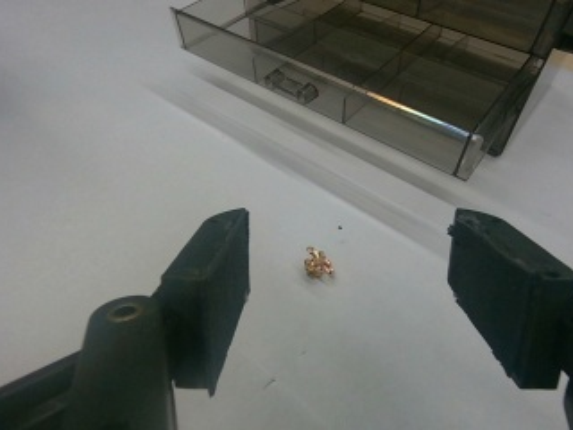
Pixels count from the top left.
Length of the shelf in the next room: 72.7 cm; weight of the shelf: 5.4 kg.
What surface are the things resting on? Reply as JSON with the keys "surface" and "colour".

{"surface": "flat, smooth tabletop or sheet", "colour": "white"}

Checking: how far is the plain white table sheet at <68, 162> from my camera right now?

25.9 centimeters

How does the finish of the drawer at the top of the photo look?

Smoky, see-through and glossy

Which one is more distant from the lens: the spot at pixel <253, 232> or the spot at pixel <475, 260>?

the spot at pixel <253, 232>

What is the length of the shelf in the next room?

72.7 cm

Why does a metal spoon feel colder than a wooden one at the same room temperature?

Metal conducts heat away from your hand faster than wood does.

Distance, the plain white table sheet at <68, 162> to the tiny coppery-gold metal trinket at <319, 262>?

17.7 centimeters

I wonder if the tiny coppery-gold metal trinket at <319, 262> is further away from the camera than the spot at pixel <443, 77>. Yes or no?

no

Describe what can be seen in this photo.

A small, shiny gold-coloured object lies on a plain white surface between two dark gripper jaws. Behind it is a see-through smoky grey plastic drawer unit with a drawer divided into compartments. A few tiny dark specks are also on the surface.

